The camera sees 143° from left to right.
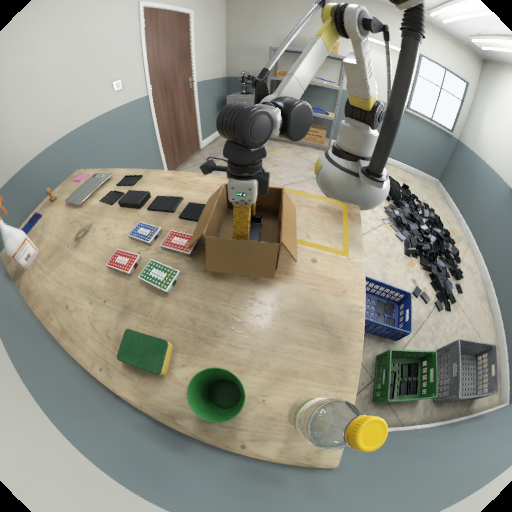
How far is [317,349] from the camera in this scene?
1.108 ft

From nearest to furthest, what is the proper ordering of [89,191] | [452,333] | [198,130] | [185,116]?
[89,191] < [452,333] < [185,116] < [198,130]

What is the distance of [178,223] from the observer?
52.7 cm

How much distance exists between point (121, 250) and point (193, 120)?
2518 mm

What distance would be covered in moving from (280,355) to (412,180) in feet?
11.63

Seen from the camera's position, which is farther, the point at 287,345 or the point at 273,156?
the point at 273,156

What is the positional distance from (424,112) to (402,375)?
11.475 feet

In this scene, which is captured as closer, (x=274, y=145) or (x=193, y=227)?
(x=193, y=227)

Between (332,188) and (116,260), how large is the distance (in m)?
0.73

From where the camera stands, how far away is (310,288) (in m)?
0.42

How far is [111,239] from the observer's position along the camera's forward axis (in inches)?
19.26

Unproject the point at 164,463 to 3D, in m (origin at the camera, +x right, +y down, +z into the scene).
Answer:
(-0.097, 0.221, 0.121)

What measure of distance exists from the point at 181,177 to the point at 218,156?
2.04m

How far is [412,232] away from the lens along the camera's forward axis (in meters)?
1.68

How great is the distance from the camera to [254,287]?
16.39 inches

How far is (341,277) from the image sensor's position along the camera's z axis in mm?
435

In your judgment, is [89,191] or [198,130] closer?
[89,191]

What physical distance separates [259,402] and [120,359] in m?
0.25

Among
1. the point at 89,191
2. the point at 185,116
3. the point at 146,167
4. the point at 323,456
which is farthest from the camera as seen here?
the point at 185,116

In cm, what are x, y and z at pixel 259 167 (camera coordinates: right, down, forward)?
(0.6, -15.5, 33.7)

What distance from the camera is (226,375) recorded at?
26.2 centimetres

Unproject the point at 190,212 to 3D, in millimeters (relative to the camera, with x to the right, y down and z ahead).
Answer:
(-182, -121, 543)

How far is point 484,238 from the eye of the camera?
138.8cm
